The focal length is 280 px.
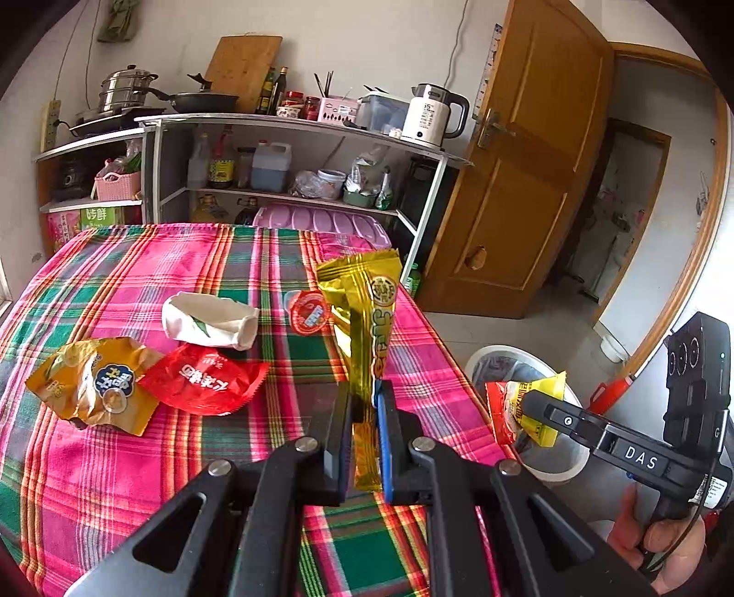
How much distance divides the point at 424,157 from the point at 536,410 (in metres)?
1.358

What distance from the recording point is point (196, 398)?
17.7 cm

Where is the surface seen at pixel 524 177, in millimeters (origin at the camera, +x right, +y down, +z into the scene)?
(715, -612, 993)

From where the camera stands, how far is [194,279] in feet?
0.987

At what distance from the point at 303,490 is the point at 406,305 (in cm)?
31.6

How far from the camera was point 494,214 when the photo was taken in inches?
42.95

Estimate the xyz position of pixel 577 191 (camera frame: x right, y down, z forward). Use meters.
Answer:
(1.139, -0.660, 1.067)

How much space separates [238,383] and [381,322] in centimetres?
14.5

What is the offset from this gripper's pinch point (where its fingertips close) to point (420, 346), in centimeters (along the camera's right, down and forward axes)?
(6.4, -0.1, 17.5)

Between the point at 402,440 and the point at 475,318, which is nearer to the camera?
the point at 402,440

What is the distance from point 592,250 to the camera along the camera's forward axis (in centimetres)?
241.1

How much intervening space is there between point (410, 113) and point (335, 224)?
0.534 metres

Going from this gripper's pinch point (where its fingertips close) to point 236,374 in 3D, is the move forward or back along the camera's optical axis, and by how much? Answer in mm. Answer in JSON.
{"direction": "forward", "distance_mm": 73}

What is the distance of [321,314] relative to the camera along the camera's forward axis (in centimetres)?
27.9

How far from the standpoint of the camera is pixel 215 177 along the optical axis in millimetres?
982

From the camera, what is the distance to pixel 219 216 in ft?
3.722

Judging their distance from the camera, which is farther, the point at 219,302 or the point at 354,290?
the point at 219,302

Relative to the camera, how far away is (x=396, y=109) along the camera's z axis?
88.7 cm

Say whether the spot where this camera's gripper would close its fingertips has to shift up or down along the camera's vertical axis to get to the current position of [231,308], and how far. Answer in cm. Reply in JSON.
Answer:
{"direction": "up", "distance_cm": 4.2}

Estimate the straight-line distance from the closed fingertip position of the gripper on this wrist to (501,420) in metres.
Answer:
0.118

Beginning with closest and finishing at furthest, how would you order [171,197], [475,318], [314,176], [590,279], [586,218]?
1. [171,197]
2. [314,176]
3. [475,318]
4. [586,218]
5. [590,279]

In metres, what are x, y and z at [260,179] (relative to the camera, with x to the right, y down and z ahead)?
(-0.433, -0.579, 1.045)

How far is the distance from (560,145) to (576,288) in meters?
2.279

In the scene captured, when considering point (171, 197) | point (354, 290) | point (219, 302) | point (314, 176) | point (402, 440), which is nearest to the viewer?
point (402, 440)

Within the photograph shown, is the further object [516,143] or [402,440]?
[516,143]

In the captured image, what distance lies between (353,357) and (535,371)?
1.449 ft

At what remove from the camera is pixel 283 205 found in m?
1.171
